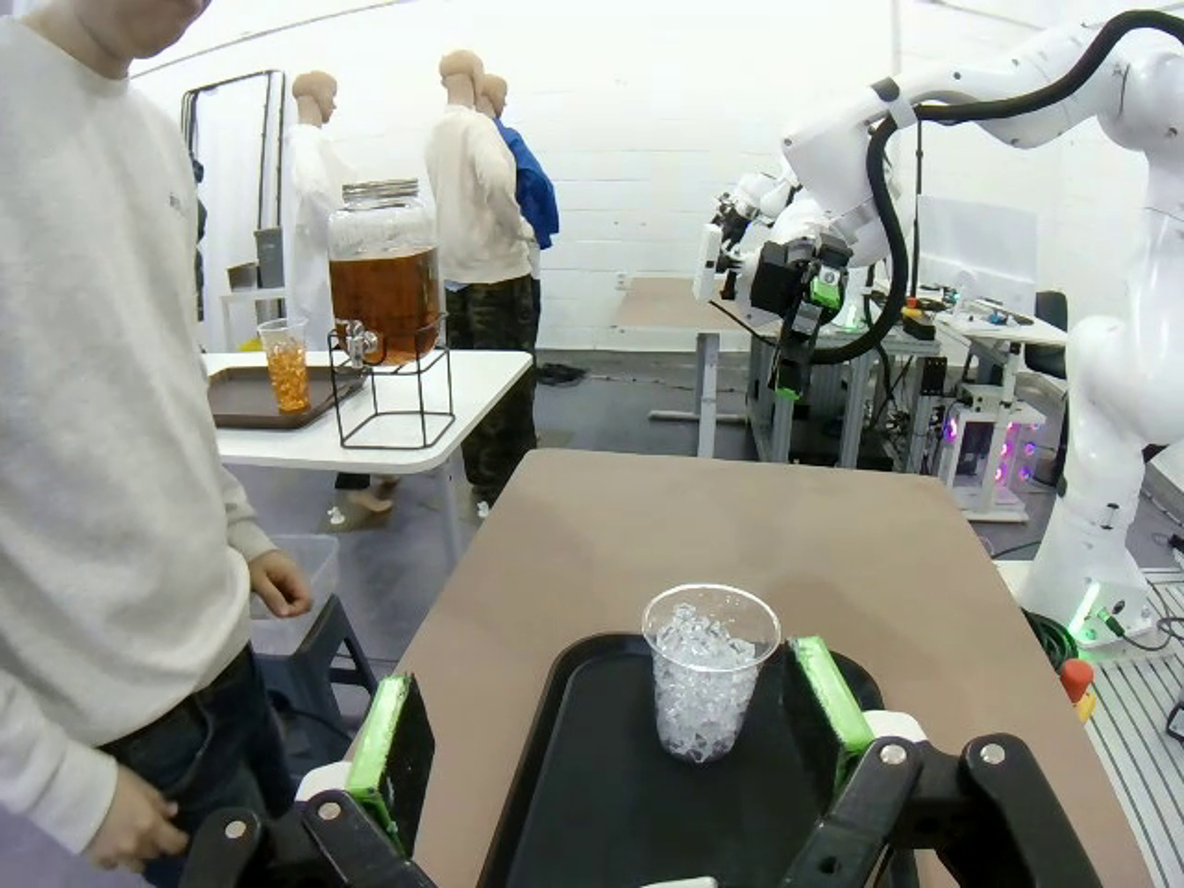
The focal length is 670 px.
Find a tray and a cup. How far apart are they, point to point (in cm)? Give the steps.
Tray: pixel (605, 813), depth ~ 40.7 cm
Cup: pixel (713, 633), depth ~ 43.1 cm
Offset across the image ~ 13.9 cm
Depth offset = 43.1 - 40.7 = 2.4 cm
Straight-line distance = sqrt(offset across the image**2 + depth offset**2) = sqrt(13.9**2 + 2.4**2) = 14.1 cm
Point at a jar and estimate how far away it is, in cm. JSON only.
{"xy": [383, 267], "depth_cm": 80.1}
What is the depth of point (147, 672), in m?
0.41
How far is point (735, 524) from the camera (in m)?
0.76
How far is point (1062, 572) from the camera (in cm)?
70.1
